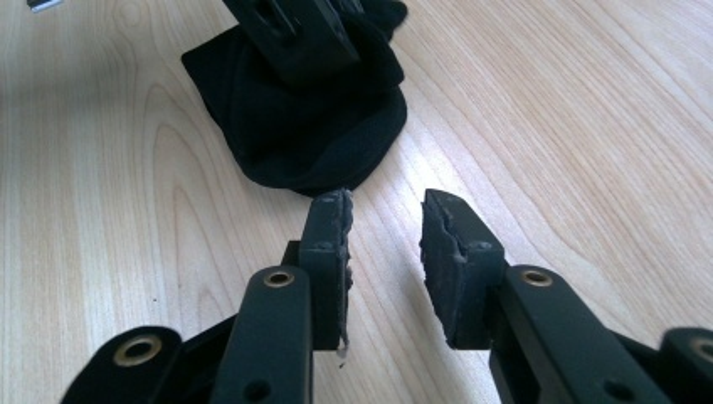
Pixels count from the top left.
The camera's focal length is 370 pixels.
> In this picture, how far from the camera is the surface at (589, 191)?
14 cm
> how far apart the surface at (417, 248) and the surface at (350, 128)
5 cm
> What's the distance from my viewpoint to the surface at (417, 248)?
14 cm
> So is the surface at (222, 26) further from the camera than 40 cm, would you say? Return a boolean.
False
